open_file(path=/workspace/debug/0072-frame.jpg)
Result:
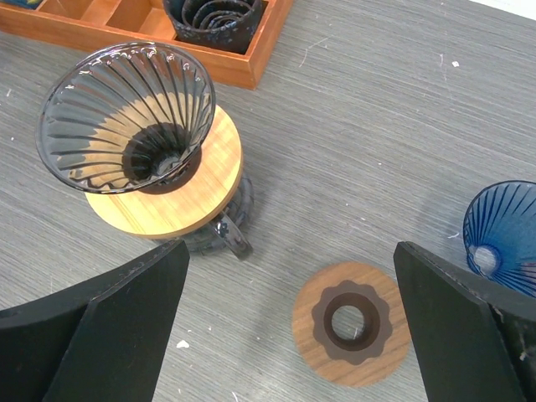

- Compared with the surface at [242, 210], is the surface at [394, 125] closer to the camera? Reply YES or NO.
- NO.
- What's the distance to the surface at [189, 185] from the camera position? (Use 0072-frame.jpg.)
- About 26.6 cm.
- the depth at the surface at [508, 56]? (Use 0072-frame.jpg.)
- About 40.6 cm.
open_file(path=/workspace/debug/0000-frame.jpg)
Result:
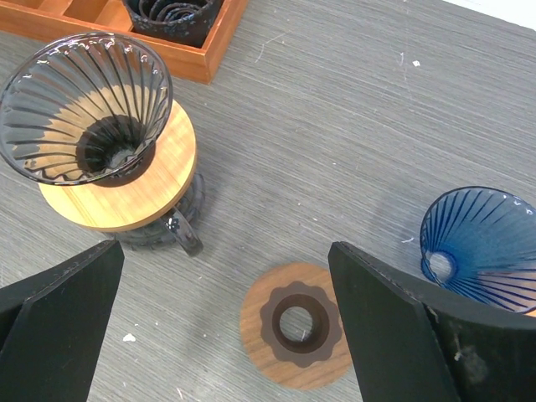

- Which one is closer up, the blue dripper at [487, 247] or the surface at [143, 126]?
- The surface at [143, 126].
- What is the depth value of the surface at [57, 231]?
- About 34.1 cm.
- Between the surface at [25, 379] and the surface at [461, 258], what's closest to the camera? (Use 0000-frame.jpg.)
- The surface at [25, 379].
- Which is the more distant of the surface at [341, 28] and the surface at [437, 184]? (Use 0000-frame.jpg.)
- The surface at [341, 28].
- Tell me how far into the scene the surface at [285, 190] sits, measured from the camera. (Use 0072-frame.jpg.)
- About 37.3 cm.
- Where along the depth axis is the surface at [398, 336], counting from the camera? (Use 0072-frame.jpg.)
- About 28.7 cm.
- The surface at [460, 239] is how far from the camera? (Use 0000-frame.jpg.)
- About 32.6 cm.
